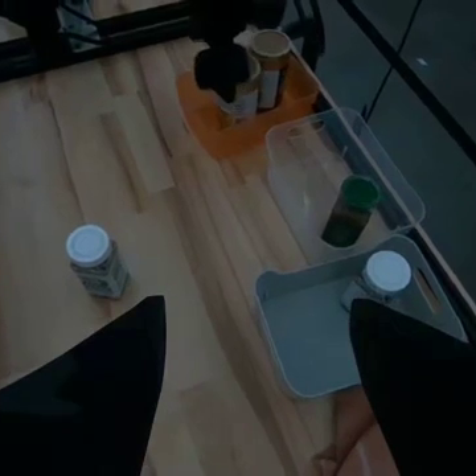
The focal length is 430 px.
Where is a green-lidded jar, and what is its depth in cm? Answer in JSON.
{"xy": [357, 200], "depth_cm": 47.8}
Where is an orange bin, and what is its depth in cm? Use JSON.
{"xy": [228, 140], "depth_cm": 63.0}
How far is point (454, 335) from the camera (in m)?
0.456
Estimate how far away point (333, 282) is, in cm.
54.3
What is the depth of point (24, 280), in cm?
54.5
